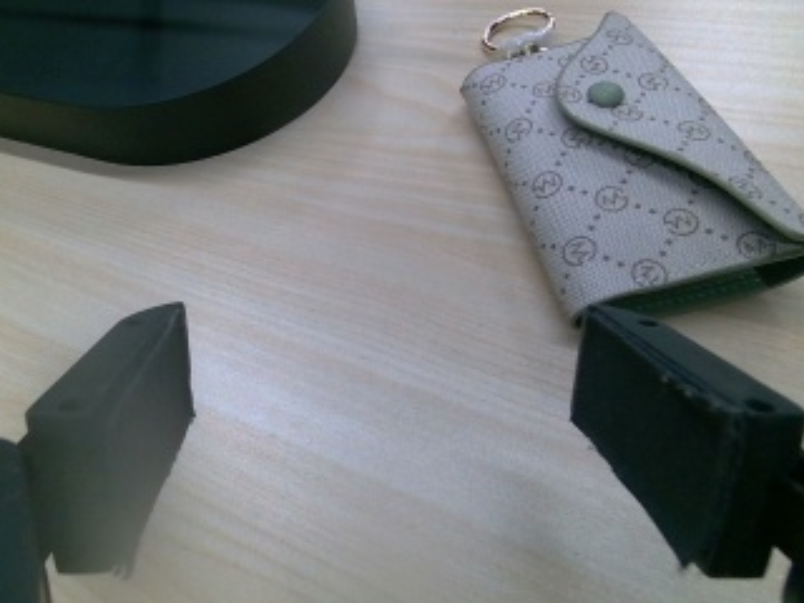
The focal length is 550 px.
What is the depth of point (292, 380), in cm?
15.9
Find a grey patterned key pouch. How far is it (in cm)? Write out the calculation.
Location: (664, 222)
Edge pixels: (526, 224), (729, 129)
Span in pixels = sqrt((729 - 526)^2 + (224 - 129)^2) = 224 px
True span ≈ 6.0 cm
Depth = focal length * true span / span in pixels = 550 * 6.0 / 224 = 14.7 cm
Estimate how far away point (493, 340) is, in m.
0.16
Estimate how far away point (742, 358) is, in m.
0.14
